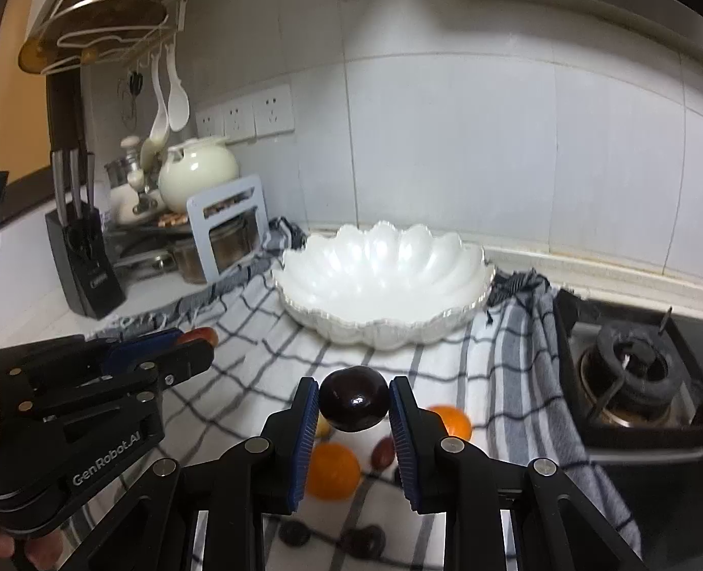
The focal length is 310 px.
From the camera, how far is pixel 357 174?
0.52 metres

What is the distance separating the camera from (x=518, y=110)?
363mm

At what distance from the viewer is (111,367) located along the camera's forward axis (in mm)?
121

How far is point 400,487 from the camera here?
0.655 feet

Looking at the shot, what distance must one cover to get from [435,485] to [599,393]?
27.4 centimetres

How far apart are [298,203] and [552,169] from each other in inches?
17.86

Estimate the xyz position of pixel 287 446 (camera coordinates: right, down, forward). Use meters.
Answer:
(-0.017, 0.042, 0.073)

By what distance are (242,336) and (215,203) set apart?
227 millimetres

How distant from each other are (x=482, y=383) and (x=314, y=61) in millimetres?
540

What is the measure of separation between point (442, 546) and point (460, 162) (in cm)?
48.1

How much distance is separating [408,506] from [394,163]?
469mm

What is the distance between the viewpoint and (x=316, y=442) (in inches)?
9.52

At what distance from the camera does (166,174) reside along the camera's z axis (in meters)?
0.46

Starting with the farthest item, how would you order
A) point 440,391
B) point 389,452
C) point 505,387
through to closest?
1. point 440,391
2. point 505,387
3. point 389,452

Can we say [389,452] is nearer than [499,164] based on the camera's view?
Yes

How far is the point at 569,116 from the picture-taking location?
0.33m

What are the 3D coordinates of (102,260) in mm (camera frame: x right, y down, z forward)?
(-479, -56, 463)

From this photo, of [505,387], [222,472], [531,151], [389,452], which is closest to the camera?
[222,472]

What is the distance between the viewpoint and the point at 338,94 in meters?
0.46

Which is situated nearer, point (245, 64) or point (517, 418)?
point (517, 418)

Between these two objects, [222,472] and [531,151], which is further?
[531,151]

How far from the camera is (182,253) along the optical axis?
1.697ft

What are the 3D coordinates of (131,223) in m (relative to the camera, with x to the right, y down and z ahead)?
(-0.448, -0.133, 0.520)
